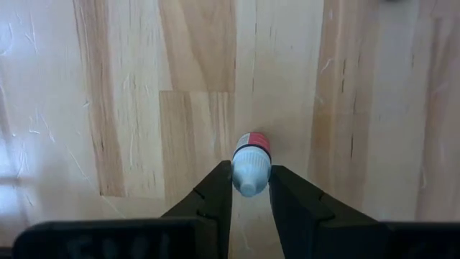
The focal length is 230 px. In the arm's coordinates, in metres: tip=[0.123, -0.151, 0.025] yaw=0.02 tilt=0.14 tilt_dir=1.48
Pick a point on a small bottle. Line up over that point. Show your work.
Small bottle: pixel (250, 164)
Going straight down, the gripper lands at: (253, 172)
Error right in the picture ≈ -0.002 m
Error up in the picture ≈ 0.007 m
Picture right, in the arm's axes = (cos(yaw), sin(yaw)) = (cos(0.02), sin(0.02)) = (1.000, 0.020)
Picture up, in the arm's axes = (-sin(yaw), cos(yaw)) = (-0.020, 1.000)
Move = error right × picture right + error up × picture up = -0.002 × (1.000, 0.020) + 0.007 × (-0.020, 1.000) = (-0.002, 0.007) m
Target = tip + move = (0.123, -0.151) + (-0.002, 0.007) = (0.121, -0.144) m
Distance to move = √((-0.002)² + 0.007²) = 0.007 m
Lined up before moving (within 0.02 m)? 0.007 < 0.02, so yes
